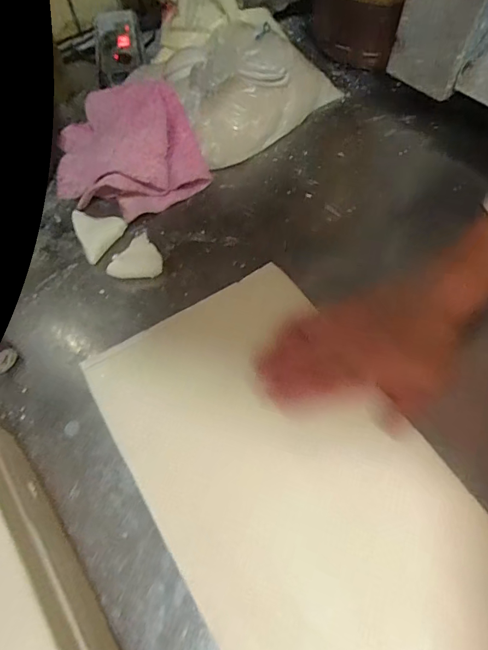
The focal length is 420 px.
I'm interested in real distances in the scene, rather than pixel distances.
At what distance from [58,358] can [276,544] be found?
0.238m

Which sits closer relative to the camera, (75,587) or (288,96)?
(75,587)

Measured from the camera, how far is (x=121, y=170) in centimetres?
40.5

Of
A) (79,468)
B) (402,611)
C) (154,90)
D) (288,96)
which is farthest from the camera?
(288,96)

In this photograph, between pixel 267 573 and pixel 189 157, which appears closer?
pixel 267 573

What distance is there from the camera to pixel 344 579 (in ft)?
0.903

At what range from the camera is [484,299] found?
0.307 meters

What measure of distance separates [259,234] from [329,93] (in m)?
0.220

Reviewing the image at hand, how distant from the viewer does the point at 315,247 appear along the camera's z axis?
0.401 m

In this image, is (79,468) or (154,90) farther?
(154,90)

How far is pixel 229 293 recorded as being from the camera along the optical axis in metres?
0.365

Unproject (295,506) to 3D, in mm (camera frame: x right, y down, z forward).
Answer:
(37, 130, 297)

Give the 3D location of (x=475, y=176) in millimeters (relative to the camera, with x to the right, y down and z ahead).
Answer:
(247, -159, 445)

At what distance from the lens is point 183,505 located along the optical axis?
11.48 inches

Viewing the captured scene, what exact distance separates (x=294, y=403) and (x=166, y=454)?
0.333 feet

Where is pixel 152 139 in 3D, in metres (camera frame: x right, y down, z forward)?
(-0.092, -0.188, 0.421)

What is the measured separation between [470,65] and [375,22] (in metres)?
0.124

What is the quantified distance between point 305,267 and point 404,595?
0.848ft

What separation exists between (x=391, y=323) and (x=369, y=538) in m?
0.152

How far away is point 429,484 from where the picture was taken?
0.290 meters

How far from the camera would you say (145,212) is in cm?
43.2

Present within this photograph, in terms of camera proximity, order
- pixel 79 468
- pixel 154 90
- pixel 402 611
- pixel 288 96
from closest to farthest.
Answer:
pixel 402 611 → pixel 79 468 → pixel 154 90 → pixel 288 96

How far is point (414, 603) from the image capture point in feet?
0.866
